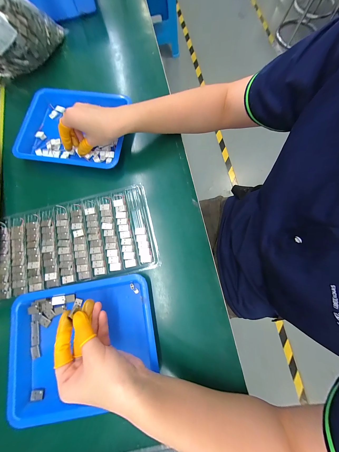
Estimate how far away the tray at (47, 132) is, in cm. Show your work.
Edge pixels: (20, 126), (123, 139)
Real span ≈ 22.0 cm
Span in pixels = √((123 - 20)² + (139 - 126)²) = 104 px
Focal length ≈ 150 px
Depth = focal length × real span / span in pixels = 150 × 22.0 / 104 = 31.7 cm
